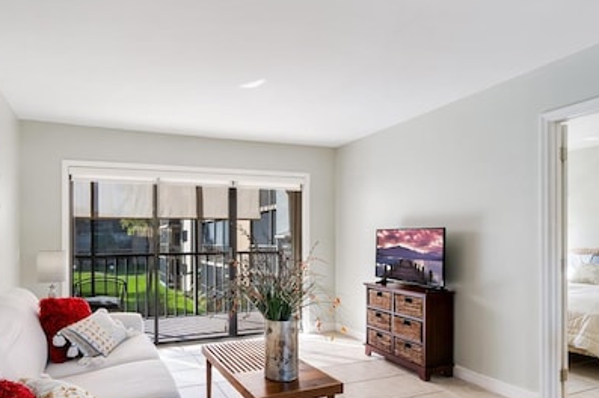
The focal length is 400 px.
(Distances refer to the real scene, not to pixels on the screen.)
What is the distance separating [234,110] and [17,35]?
181 centimetres

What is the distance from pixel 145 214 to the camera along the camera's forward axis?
4352 mm

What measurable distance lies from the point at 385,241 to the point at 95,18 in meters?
3.21

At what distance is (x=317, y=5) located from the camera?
7.04ft

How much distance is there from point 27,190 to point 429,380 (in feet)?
13.6

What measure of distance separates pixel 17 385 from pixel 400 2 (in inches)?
95.0

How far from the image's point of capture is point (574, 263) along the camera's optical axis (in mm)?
5823

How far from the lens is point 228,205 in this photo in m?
4.82

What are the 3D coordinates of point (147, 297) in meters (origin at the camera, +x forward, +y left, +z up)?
(4.38, 1.78, -1.16)

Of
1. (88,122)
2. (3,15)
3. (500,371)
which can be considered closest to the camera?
(3,15)

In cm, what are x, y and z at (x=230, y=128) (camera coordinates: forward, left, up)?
(428, 76, 74)

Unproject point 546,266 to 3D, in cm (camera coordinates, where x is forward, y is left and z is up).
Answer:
(303, -169, -49)

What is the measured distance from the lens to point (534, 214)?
3131mm

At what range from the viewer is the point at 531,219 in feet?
10.3

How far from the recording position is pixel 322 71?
9.70 ft

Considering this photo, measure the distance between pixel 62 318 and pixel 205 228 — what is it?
2401mm

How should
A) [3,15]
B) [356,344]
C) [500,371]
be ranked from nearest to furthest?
[3,15] → [500,371] → [356,344]

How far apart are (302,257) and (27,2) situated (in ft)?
12.8

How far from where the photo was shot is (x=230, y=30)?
2314 millimetres

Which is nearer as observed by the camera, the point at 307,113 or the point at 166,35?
the point at 166,35

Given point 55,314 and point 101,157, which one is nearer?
point 55,314

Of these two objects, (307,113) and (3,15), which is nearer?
(3,15)

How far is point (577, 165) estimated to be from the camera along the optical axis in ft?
20.3
